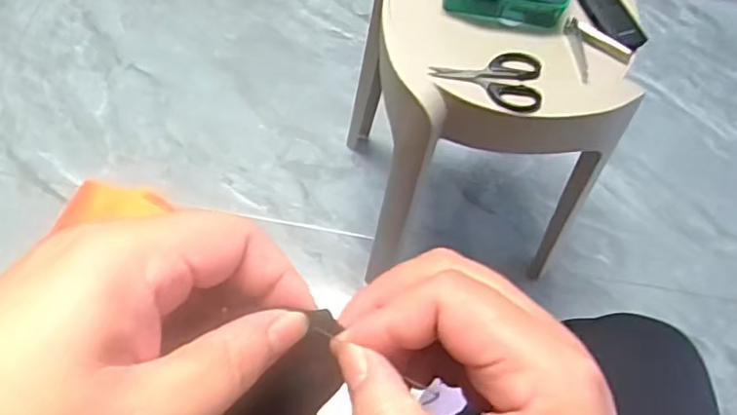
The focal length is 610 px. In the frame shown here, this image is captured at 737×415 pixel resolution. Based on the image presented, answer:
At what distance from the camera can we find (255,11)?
4.032 feet

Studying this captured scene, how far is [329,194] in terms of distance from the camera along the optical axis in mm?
1050

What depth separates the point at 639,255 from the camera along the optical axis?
3.381 feet

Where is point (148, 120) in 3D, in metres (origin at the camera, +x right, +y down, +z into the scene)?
(-0.398, -0.158, 1.101)

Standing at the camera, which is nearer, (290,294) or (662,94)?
(290,294)

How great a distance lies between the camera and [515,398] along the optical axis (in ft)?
0.569

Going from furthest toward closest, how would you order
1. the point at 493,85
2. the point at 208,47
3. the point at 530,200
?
the point at 208,47, the point at 530,200, the point at 493,85

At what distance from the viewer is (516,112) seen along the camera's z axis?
23.75 inches

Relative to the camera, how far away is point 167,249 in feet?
0.560

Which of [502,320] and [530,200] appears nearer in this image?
[502,320]

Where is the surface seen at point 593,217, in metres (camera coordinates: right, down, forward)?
(0.394, 0.018, 1.068)

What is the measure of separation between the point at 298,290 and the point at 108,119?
1013 millimetres

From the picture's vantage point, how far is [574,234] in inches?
42.17

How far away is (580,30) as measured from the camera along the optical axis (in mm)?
650

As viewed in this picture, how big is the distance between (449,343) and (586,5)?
0.585 meters

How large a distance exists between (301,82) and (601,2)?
2.023ft

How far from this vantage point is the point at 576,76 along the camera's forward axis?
62.3 centimetres

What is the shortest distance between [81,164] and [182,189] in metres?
0.182

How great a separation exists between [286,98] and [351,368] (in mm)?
983

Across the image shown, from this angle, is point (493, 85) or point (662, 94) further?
point (662, 94)

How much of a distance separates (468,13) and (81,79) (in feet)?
2.619

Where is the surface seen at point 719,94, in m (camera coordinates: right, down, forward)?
(0.700, -0.226, 1.213)

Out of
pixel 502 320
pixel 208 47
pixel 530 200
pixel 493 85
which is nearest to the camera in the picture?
pixel 502 320
